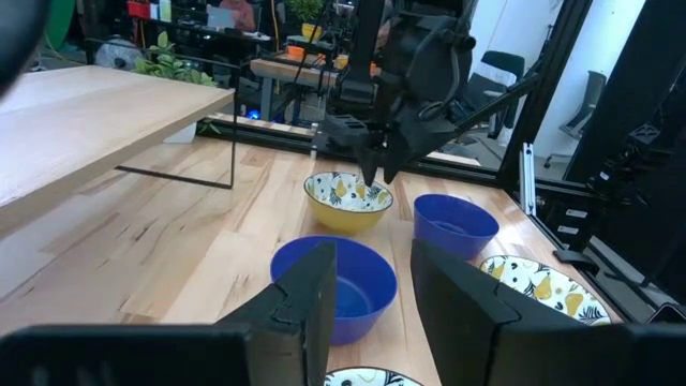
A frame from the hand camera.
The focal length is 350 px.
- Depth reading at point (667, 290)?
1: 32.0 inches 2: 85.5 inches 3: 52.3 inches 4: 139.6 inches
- 2: 85.5 inches
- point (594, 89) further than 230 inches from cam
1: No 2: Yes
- 1: No
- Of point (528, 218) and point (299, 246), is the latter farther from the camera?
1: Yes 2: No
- 2: No
